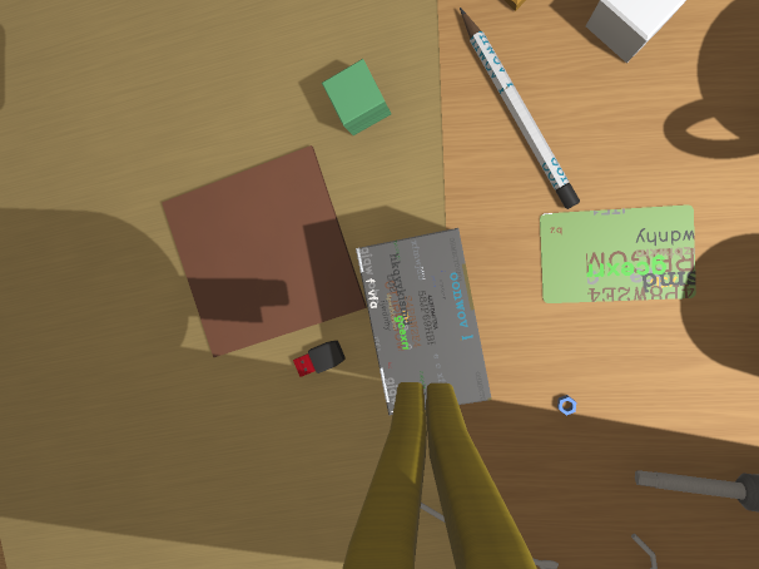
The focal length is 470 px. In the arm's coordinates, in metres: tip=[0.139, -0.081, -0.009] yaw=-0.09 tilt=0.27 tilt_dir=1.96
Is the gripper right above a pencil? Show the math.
Pencil: pixel (520, 114)
Going straight down, the gripper lands at: (435, 356)
Error right in the image ≈ 0.043 m
Error up in the image ≈ 0.133 m
Image right, in the arm's axes = (cos(yaw), sin(yaw)) = (cos(-0.09), sin(-0.09)) = (0.996, -0.090)
Image up, in the arm's axes = (-sin(yaw), cos(yaw)) = (0.090, 0.996)
Move = error right * image right + error up * image up = 0.043 * (0.996, -0.090) + 0.133 * (0.090, 0.996) = (0.055, 0.129) m
Target = tip + move = (0.139, -0.081) + (0.055, 0.129) = (0.194, 0.048) m
Length of the move = sqrt(0.055^2 + 0.129^2) = 0.140 m
Lined up (within 0.02 m)? 0.140 >= 0.02, so no
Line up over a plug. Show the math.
Plug: pixel (320, 359)
Going straight down, the gripper lands at: (435, 356)
Error right in the image ≈ -0.075 m
Error up in the image ≈ -0.017 m
Image right, in the arm's axes = (cos(yaw), sin(yaw)) = (cos(-0.09), sin(-0.09)) = (0.996, -0.090)
Image up, in the arm's axes = (-sin(yaw), cos(yaw)) = (0.090, 0.996)
Move = error right * image right + error up * image up = -0.075 * (0.996, -0.090) + (-0.017) * (0.090, 0.996) = (-0.076, -0.010) m
Target = tip + move = (0.139, -0.081) + (-0.076, -0.010) = (0.063, -0.091) m
Length of the move = sqrt((-0.076)^2 + (-0.010)^2) = 0.077 m
Lined up before moving (within 0.02 m)? 0.077 >= 0.02, so no
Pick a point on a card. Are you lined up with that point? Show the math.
Card: pixel (618, 255)
Going straight down, the gripper lands at: (435, 356)
Error right in the image ≈ 0.104 m
Error up in the image ≈ 0.054 m
Image right, in the arm's axes = (cos(yaw), sin(yaw)) = (cos(-0.09), sin(-0.09)) = (0.996, -0.090)
Image up, in the arm's axes = (-sin(yaw), cos(yaw)) = (0.090, 0.996)
Move = error right * image right + error up * image up = 0.104 * (0.996, -0.090) + 0.054 * (0.090, 0.996) = (0.108, 0.044) m
Target = tip + move = (0.139, -0.081) + (0.108, 0.044) = (0.247, -0.037) m
Length of the move = sqrt(0.108^2 + 0.044^2) = 0.117 m
Lined up (within 0.02 m)? 0.117 >= 0.02, so no
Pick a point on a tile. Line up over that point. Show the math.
Tile: pixel (264, 252)
Going straight down, the gripper lands at: (435, 356)
Error right in the image ≈ -0.114 m
Error up in the image ≈ 0.049 m
Image right, in the arm's axes = (cos(yaw), sin(yaw)) = (cos(-0.09), sin(-0.09)) = (0.996, -0.090)
Image up, in the arm's axes = (-sin(yaw), cos(yaw)) = (0.090, 0.996)
Move = error right * image right + error up * image up = -0.114 * (0.996, -0.090) + 0.049 * (0.090, 0.996) = (-0.109, 0.059) m
Target = tip + move = (0.139, -0.081) + (-0.109, 0.059) = (0.030, -0.022) m
Length of the move = sqrt((-0.109)^2 + 0.059^2) = 0.124 m
Lined up before moving (within 0.02 m)? 0.124 >= 0.02, so no
